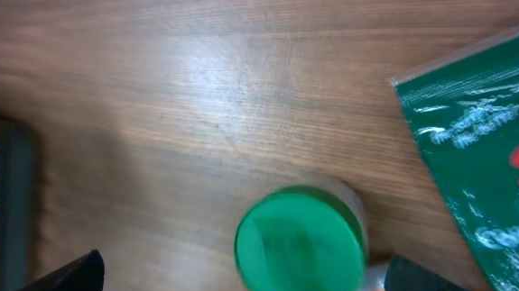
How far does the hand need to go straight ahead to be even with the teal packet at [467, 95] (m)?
0.105 m
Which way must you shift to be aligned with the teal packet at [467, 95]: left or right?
right
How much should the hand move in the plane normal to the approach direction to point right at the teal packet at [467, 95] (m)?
0.134 m to the right, then 0.035 m up
